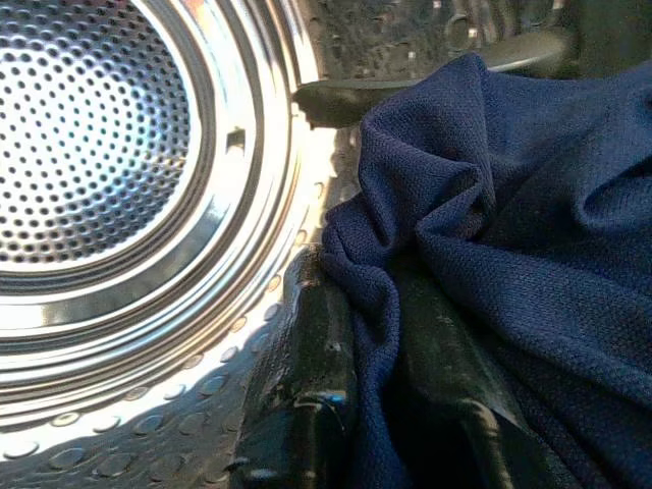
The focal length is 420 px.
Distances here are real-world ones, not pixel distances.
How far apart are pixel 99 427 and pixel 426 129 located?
0.415m

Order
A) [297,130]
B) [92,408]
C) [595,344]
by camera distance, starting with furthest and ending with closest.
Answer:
[297,130]
[92,408]
[595,344]

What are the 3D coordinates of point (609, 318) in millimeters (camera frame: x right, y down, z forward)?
(41, 11, 61)

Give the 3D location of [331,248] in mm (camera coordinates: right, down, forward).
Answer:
(1, 1, 81)

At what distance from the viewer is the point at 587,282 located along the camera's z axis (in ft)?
0.207

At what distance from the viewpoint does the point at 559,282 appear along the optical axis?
0.064m

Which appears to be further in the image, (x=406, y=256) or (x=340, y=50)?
(x=340, y=50)

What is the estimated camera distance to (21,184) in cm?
43.3

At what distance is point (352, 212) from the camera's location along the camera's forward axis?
0.272 ft

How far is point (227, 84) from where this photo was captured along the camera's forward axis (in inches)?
19.90

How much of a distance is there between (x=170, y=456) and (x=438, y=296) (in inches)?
13.64

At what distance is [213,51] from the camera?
48.8 centimetres

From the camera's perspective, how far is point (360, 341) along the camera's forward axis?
66 mm

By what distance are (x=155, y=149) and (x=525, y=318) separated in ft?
1.641

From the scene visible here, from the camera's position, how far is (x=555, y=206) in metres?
0.067

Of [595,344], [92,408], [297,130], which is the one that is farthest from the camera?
[297,130]

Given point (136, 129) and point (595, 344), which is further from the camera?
point (136, 129)

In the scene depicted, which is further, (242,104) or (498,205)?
(242,104)

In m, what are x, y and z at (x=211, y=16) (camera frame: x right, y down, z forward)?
(-0.133, -0.254, 0.471)

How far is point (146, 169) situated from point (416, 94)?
0.470m

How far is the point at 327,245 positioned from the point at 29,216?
474 millimetres

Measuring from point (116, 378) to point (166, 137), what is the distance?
0.899ft

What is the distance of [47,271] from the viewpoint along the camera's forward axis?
1.461ft
